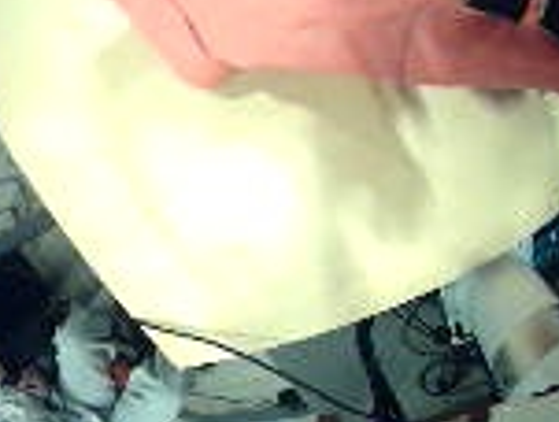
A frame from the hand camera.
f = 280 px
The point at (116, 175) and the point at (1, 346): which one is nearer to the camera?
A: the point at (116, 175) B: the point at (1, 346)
A: the point at (116, 175)
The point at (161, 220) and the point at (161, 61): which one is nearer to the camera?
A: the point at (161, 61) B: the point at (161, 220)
A: the point at (161, 61)
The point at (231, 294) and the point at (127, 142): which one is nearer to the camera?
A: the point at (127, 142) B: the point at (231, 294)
A: the point at (127, 142)
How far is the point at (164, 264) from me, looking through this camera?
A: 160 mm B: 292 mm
B: 292 mm
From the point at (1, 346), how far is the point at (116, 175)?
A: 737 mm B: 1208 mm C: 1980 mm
C: 1980 mm
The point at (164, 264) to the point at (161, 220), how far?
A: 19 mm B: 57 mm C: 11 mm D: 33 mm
B: 57 mm
